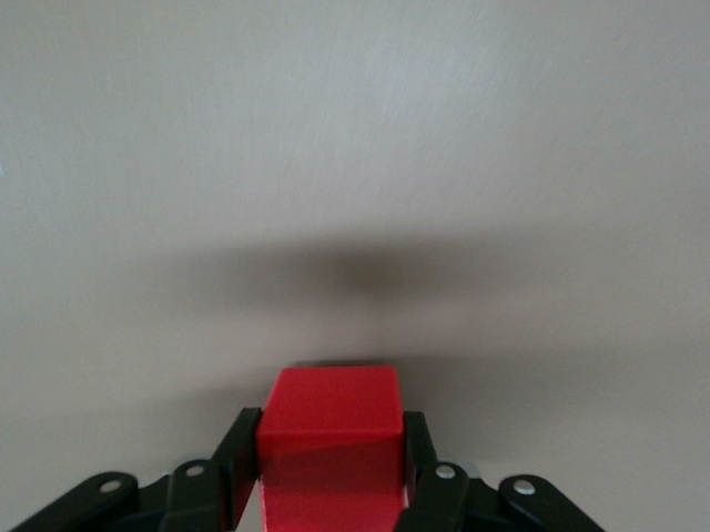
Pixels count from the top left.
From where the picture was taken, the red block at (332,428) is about 135 millimeters away.
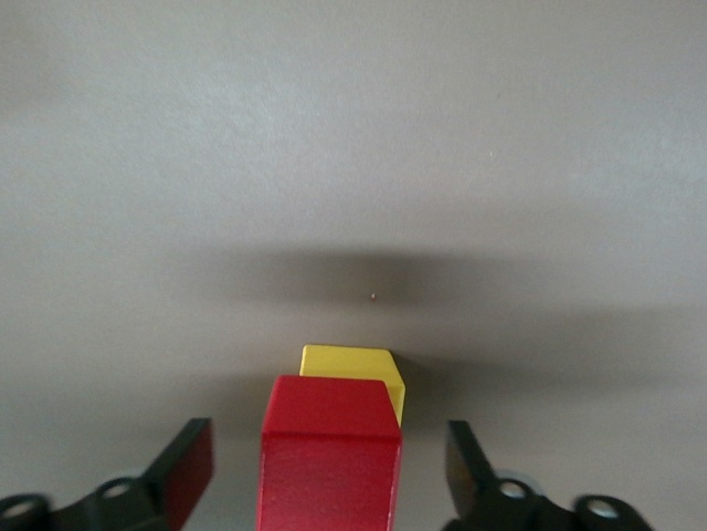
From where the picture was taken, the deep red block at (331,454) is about 150 millimeters away.
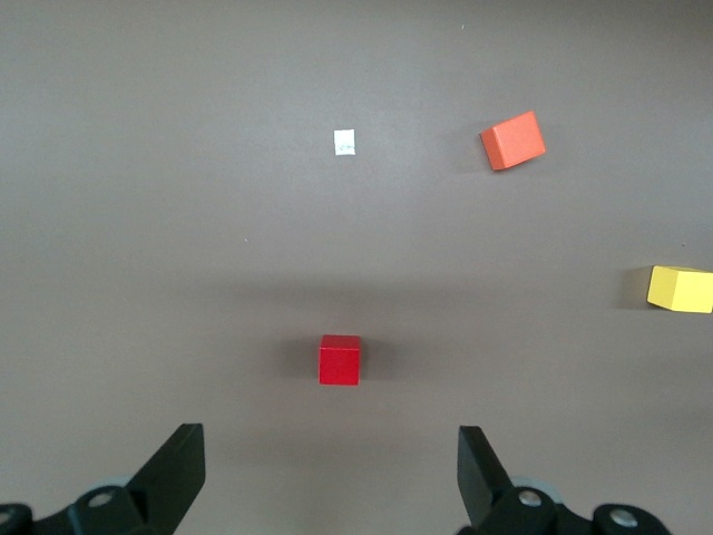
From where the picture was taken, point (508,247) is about 546 millimeters away.
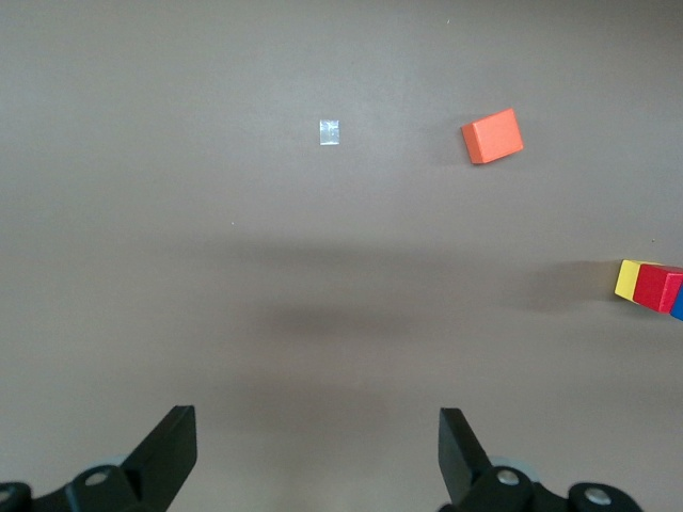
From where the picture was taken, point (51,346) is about 581 millimeters away.
